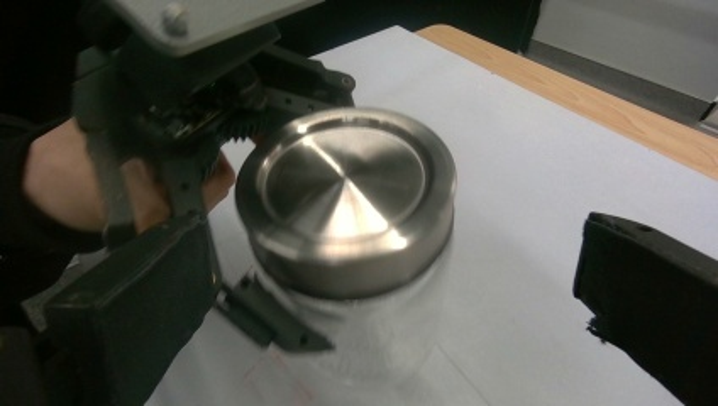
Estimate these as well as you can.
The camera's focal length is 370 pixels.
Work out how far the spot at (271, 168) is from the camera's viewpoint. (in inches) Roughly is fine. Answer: approx. 4 in
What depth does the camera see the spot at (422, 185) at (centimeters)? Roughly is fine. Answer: approx. 10 cm
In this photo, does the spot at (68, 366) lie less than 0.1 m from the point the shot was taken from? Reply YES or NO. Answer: YES
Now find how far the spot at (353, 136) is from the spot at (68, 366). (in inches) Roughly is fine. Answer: approx. 3 in
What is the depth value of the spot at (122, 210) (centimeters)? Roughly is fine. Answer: approx. 9 cm
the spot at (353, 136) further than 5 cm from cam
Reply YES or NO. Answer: YES
